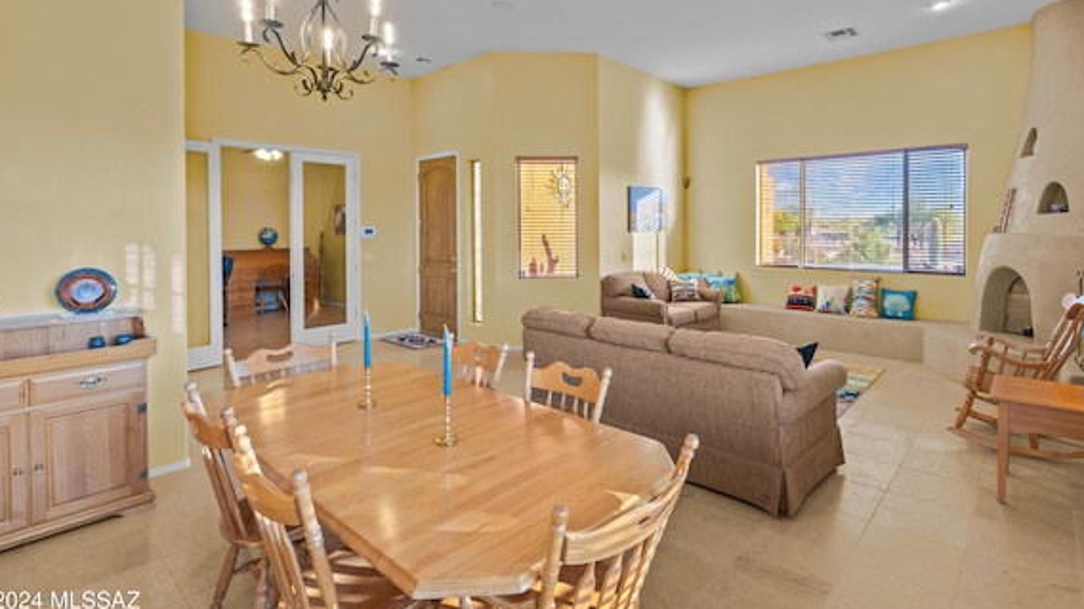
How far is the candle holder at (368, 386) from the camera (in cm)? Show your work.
Endpoints: (371, 367), (366, 410)
True size: about 17.7 cm
Apparent size = sqrt((371 - 366)^2 + (410 - 367)^2) = 43 px
Focal length: about 560 px
Distance from the camera = focal length * true size / apparent size = 560 * 17.7 / 43 = 230.5 cm
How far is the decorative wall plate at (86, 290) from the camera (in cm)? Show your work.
Endpoints: (54, 290), (117, 290)
True size: about 34.0 cm
Apparent size = 117 - 54 = 63 px
Distance from the camera = focal length * true size / apparent size = 560 * 34.0 / 63 = 302.2 cm
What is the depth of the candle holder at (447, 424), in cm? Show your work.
Endpoints: (451, 396), (442, 446)
True size: about 17.7 cm
Apparent size = sqrt((451 - 442)^2 + (446 - 396)^2) = 51 px
Distance from the camera = focal length * true size / apparent size = 560 * 17.7 / 51 = 194.4 cm
